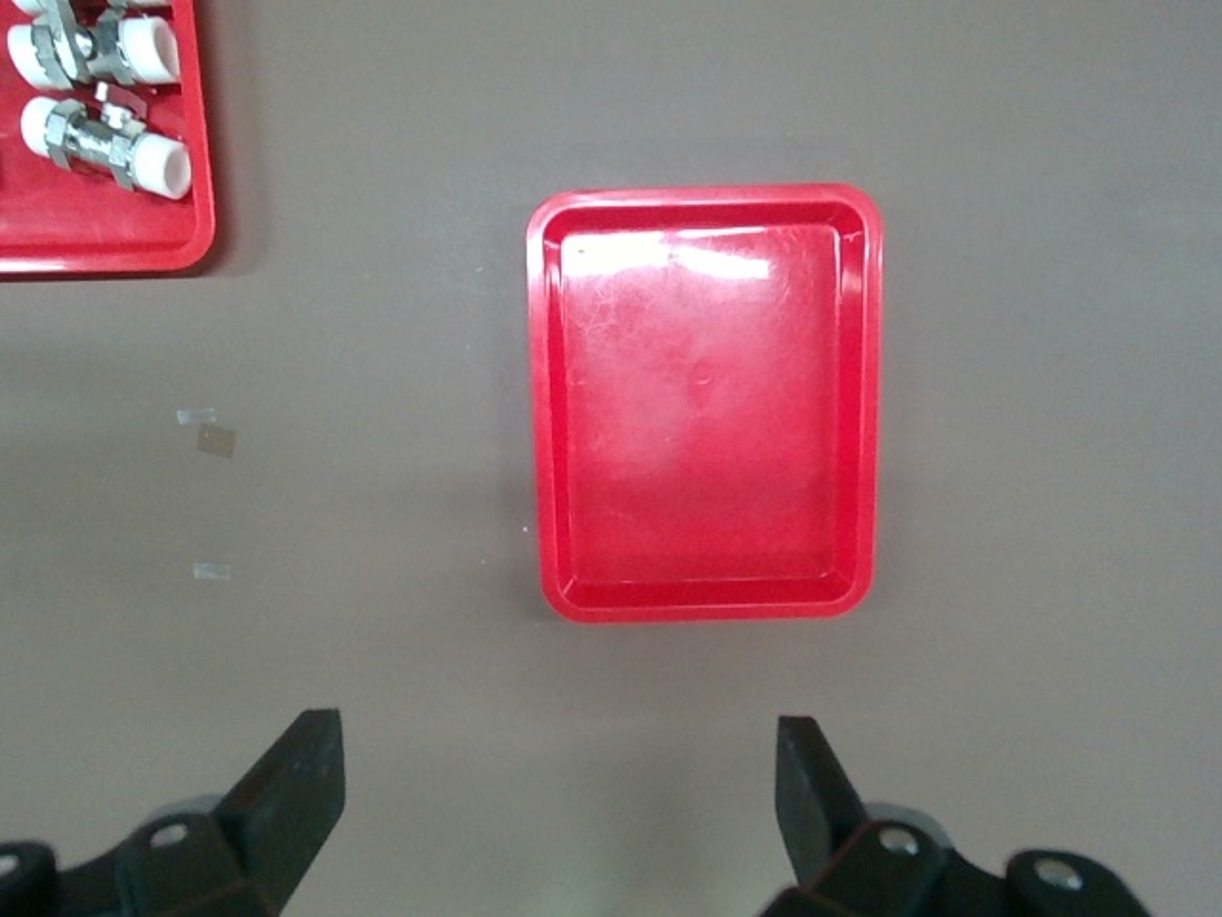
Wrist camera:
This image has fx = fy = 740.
From the image, the width of the plain red tray at pixel (707, 319) is estimated at 26.1 cm.
